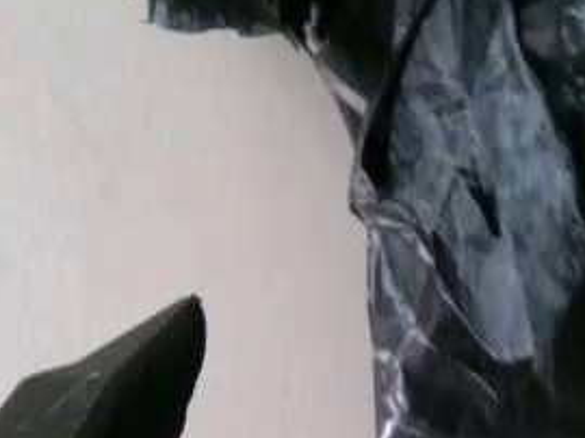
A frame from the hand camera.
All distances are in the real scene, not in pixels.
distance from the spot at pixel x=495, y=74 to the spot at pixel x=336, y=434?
0.16 m
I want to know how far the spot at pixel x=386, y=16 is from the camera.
0.19 m
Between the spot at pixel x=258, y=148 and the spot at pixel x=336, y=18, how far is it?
0.06 m
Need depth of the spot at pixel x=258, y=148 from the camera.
0.25 m
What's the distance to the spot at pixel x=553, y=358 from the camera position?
0.18 m
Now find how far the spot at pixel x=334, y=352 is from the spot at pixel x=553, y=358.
0.11 m
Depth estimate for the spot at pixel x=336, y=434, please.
0.30 m
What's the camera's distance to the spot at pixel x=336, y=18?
0.20 m
